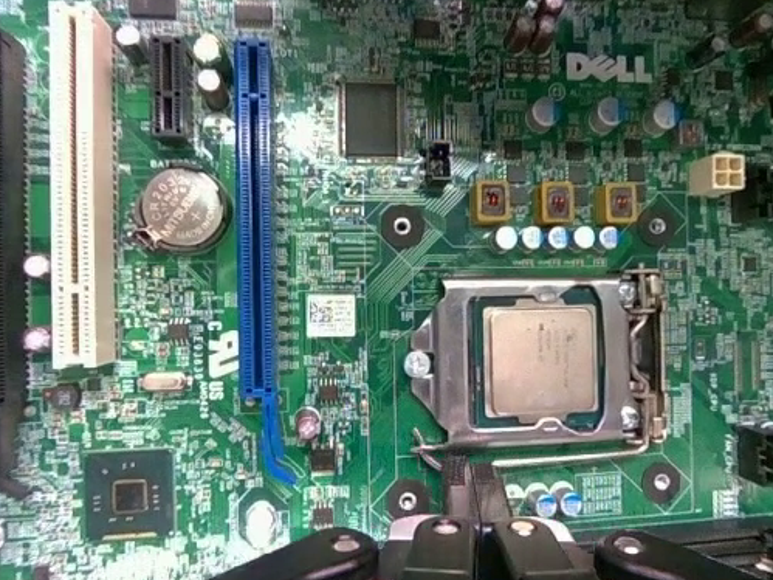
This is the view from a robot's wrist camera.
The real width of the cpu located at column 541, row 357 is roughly 1.3 inches.
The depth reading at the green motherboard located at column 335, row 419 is 6.5 inches.
